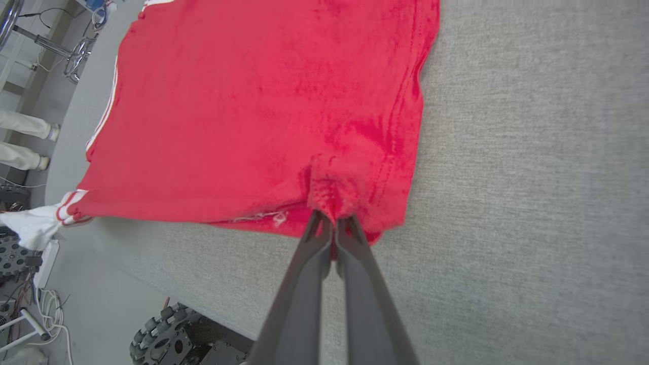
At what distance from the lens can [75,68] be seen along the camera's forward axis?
5.013 feet

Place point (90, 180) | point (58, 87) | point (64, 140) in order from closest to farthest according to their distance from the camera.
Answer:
point (90, 180), point (64, 140), point (58, 87)

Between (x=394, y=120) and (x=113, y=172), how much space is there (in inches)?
13.02

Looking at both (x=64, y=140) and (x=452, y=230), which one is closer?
(x=452, y=230)

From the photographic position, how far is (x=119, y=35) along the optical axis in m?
0.419

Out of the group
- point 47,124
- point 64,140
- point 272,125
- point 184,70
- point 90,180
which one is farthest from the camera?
point 47,124

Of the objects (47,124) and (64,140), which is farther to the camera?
(47,124)

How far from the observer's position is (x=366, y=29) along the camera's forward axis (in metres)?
0.175

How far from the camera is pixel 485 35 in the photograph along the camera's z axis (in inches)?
5.71

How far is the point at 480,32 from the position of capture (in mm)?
147

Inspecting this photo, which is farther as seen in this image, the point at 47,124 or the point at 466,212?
the point at 47,124

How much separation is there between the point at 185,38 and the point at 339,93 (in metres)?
0.233

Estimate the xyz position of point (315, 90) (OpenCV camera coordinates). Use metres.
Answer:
(-0.006, -0.068, 0.186)

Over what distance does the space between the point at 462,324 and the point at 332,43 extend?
0.201 metres

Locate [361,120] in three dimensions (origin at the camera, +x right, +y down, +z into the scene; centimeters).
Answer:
(2.5, -3.9, 16.1)

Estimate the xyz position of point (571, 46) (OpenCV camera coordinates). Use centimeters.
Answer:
(13.2, -7.1, 12.5)

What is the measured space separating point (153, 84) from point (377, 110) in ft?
0.951

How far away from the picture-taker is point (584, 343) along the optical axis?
4.23 inches

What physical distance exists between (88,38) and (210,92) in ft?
6.959

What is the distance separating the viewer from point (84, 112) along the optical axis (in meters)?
0.417

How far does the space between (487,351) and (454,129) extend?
12.1 centimetres

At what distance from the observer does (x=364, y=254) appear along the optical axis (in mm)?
77

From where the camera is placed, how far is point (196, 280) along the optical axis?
0.237 meters
